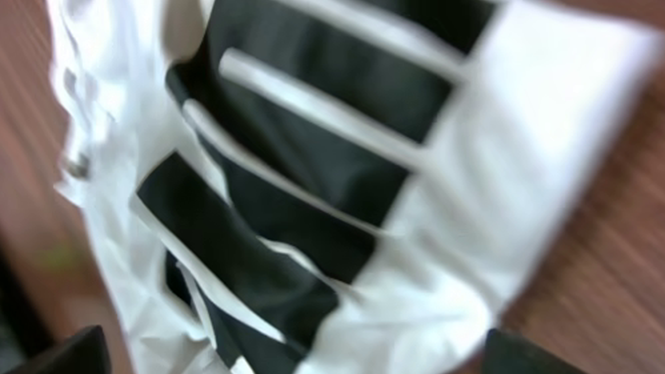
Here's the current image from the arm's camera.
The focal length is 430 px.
Prompt: nearer the camera? the spot at pixel x=315, y=111 or the spot at pixel x=176, y=349
A: the spot at pixel x=176, y=349
B: the spot at pixel x=315, y=111
Response: B

Prompt: At what distance from the camera does the spot at pixel x=356, y=83 appear?
A: 5 in
B: 3 in
C: 21 in
D: 11 in
Response: A

Prompt: Which is further into the scene, the spot at pixel x=4, y=79 or the spot at pixel x=664, y=115?
A: the spot at pixel x=4, y=79
B: the spot at pixel x=664, y=115
Response: A

